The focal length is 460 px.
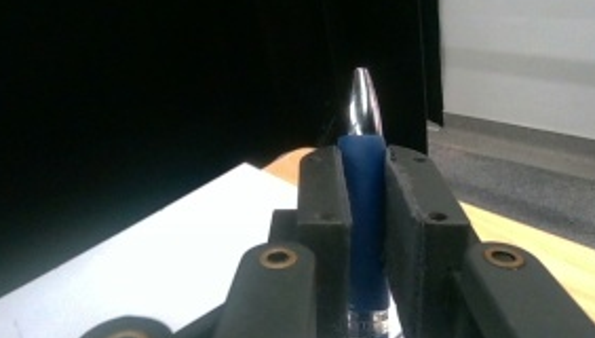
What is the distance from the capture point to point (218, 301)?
0.403 metres

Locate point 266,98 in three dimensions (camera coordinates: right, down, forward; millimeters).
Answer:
(-93, -220, 1428)

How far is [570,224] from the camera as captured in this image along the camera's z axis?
1.271 m

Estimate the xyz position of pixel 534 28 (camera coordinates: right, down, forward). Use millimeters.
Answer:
(767, -453, 1427)

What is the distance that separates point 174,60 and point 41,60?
0.307 m

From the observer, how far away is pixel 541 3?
137.5 centimetres

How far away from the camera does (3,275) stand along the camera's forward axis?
1.069 m

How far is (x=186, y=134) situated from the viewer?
1280mm

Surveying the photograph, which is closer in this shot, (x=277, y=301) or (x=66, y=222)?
(x=277, y=301)

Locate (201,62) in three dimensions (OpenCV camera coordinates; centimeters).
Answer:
(-25.8, -28.9, 125.3)

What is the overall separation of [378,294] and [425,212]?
0.031m

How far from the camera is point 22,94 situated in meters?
0.993

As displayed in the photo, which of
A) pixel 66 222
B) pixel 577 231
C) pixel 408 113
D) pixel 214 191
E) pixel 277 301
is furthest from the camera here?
pixel 408 113

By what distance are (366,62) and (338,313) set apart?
57.84 inches

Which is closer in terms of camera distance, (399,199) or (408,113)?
(399,199)

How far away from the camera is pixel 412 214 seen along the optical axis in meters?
0.079

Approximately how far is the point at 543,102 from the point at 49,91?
148.1 centimetres

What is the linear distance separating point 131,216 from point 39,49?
0.465 meters

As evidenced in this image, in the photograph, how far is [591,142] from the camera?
1.470m

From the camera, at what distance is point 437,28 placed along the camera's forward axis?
163.9 centimetres

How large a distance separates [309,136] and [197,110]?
0.447 metres

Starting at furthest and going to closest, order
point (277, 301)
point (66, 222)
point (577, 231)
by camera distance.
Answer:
point (577, 231)
point (66, 222)
point (277, 301)

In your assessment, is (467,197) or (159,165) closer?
(159,165)
